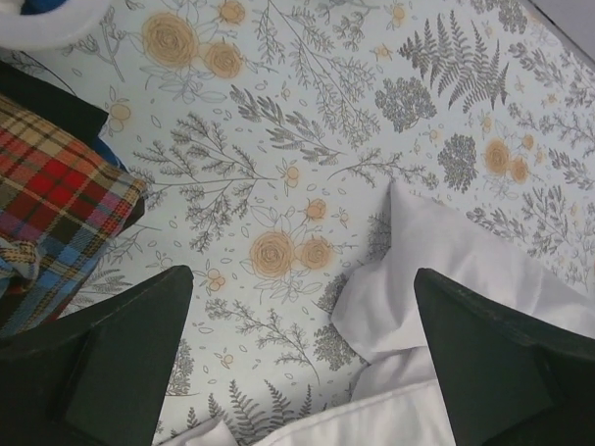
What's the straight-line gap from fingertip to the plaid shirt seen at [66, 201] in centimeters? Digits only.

11.9

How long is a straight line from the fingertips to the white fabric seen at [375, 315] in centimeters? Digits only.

20.3

